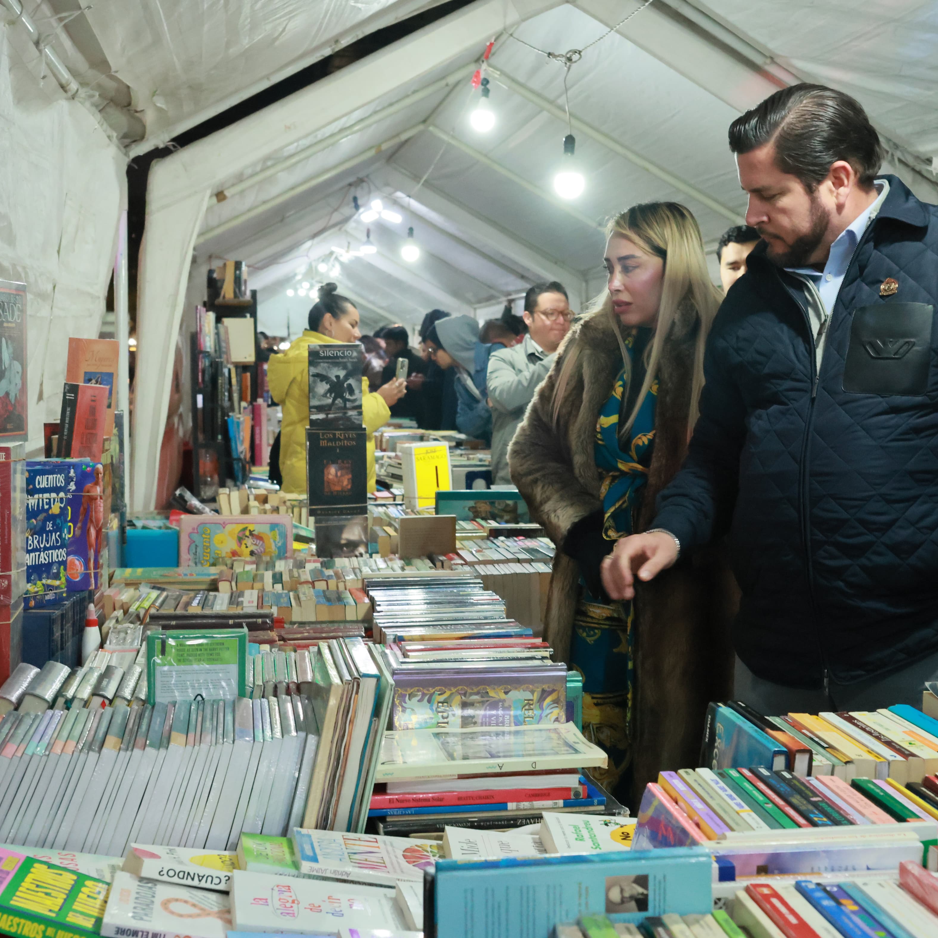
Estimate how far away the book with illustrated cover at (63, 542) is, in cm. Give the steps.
Opposite edges: (56, 458), (54, 603)
True span ~ 29.7 cm
Span in the image = sqrt((56 - 54)**2 + (603 - 458)**2) = 145 px
Focal length ~ 980 px
Depth = focal length * true span / span in the image = 980 * 29.7 / 145 = 200.7 cm
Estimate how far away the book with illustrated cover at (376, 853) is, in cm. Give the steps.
Opposite edges: (293, 841), (442, 855)
True span ~ 19.9 cm
Span in the image = sqrt((442 - 293)**2 + (855 - 841)**2) = 150 px
Depth = focal length * true span / span in the image = 980 * 19.9 / 150 = 130.0 cm
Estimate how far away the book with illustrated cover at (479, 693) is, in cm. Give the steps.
Opposite edges: (392, 698), (566, 693)
True span ~ 29.0 cm
Span in the image = sqrt((566 - 392)**2 + (698 - 693)**2) = 174 px
Depth = focal length * true span / span in the image = 980 * 29.0 / 174 = 163.3 cm
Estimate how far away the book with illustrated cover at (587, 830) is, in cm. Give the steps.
Opposite edges: (539, 831), (632, 837)
True span ~ 12.2 cm
Span in the image = sqrt((632 - 539)**2 + (837 - 831)**2) = 93 px
Depth = focal length * true span / span in the image = 980 * 12.2 / 93 = 128.6 cm
